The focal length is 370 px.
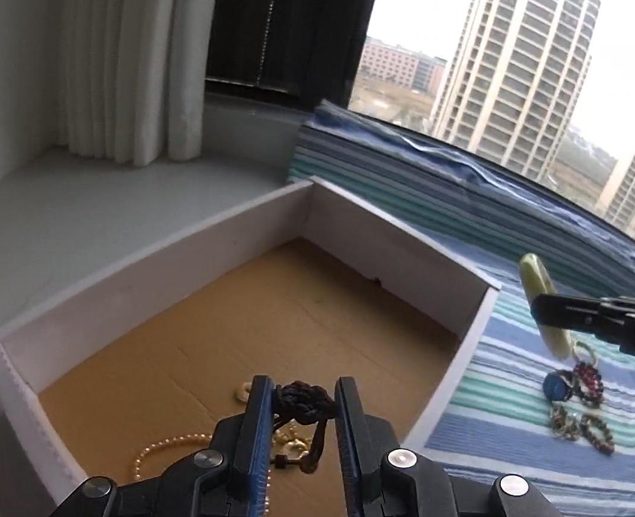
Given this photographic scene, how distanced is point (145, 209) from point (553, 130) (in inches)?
35.88

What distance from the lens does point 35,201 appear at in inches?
21.22

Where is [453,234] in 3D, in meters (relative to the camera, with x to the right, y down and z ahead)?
(0.279, -0.053, 0.723)

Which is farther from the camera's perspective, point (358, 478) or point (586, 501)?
point (586, 501)

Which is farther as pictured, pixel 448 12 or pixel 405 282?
pixel 448 12

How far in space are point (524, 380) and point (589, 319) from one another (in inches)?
13.90

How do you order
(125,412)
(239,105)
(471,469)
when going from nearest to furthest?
(125,412) < (471,469) < (239,105)

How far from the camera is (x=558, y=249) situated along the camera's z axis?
690mm

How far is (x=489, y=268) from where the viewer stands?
662 millimetres

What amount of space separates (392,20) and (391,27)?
0.064 ft

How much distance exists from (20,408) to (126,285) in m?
0.174

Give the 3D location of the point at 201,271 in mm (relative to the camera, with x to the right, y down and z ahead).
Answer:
(-141, 14, 436)

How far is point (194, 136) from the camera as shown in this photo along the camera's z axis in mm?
727

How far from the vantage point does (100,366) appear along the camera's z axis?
0.329 meters

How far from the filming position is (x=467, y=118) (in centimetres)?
78.3

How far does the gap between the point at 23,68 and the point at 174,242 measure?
0.639 m

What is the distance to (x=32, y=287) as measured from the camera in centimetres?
39.3

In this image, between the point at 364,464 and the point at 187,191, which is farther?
the point at 187,191

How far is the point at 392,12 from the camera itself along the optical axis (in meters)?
0.685

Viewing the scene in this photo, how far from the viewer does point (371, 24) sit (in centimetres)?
71.1

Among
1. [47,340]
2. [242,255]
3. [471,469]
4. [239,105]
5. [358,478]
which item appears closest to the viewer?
[358,478]

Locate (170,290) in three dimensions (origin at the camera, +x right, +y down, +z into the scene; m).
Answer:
(-0.170, 0.035, 0.403)

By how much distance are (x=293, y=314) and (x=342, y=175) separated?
0.369 meters
